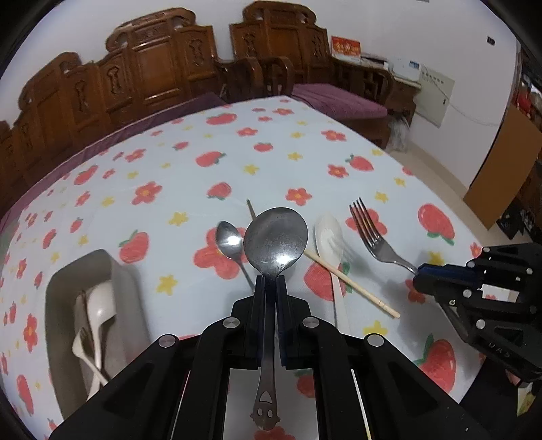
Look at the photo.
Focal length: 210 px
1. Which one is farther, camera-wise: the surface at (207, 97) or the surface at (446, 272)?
surface at (207, 97)
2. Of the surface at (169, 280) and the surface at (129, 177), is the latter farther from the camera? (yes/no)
yes
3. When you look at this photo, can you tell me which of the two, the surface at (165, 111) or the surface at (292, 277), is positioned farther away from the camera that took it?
surface at (165, 111)
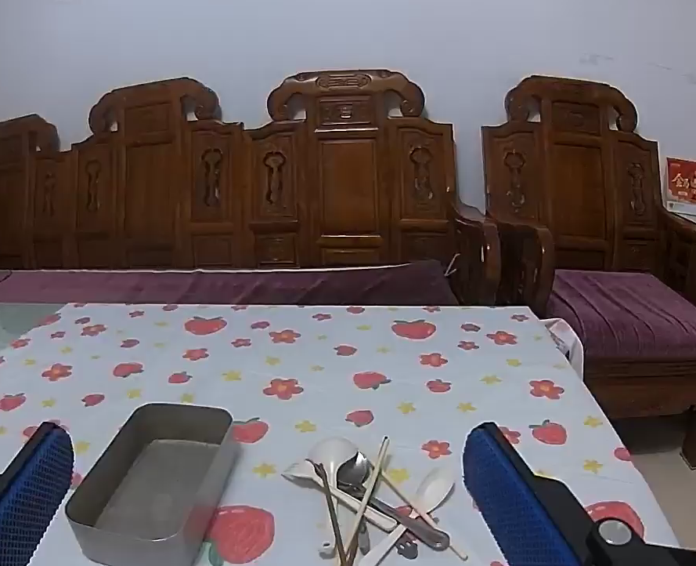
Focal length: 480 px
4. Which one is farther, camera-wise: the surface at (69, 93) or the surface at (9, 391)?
surface at (69, 93)
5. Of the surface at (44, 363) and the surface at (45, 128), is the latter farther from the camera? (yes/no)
yes
